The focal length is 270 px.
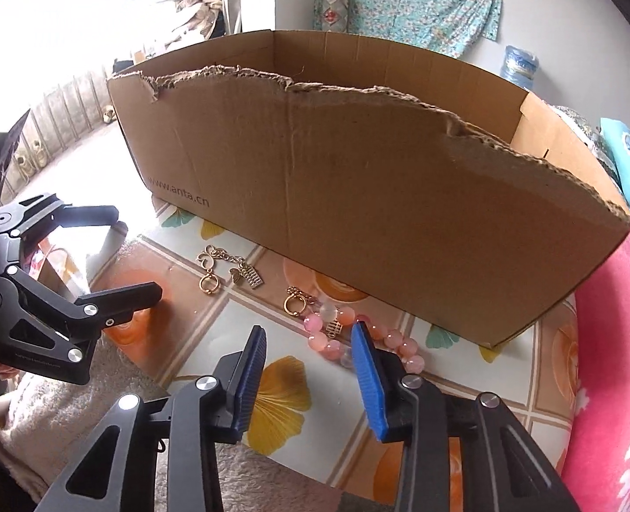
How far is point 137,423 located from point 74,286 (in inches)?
6.51

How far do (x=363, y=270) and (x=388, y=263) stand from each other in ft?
0.058

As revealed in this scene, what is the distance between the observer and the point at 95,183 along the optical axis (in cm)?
22.5

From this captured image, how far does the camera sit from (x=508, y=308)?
10.8 centimetres

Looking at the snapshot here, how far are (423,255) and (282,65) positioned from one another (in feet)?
1.003

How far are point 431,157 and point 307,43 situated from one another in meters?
0.280

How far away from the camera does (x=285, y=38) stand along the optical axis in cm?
25.2

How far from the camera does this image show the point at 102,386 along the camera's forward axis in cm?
15.4

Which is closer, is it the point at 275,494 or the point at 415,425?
the point at 415,425

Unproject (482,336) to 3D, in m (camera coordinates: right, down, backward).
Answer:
(0.098, 0.046, -0.131)

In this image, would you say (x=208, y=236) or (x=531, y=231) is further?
(x=208, y=236)

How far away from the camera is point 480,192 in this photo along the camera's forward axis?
79 mm

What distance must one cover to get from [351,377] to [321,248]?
7.0 cm

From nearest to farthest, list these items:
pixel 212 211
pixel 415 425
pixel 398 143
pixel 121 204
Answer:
pixel 415 425 → pixel 398 143 → pixel 212 211 → pixel 121 204

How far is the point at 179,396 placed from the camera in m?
0.068

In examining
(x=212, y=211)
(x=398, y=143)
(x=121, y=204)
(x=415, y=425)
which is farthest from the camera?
(x=121, y=204)

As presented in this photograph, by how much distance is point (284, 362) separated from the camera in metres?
0.129

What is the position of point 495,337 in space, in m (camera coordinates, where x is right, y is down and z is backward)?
(0.105, 0.046, -0.126)

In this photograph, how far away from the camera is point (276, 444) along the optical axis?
10.3 cm

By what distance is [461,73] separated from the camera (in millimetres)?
198

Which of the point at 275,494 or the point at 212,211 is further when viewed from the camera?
the point at 212,211

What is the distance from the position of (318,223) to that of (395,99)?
0.245 feet

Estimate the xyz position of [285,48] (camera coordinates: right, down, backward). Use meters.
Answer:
(-0.034, -0.258, -0.262)
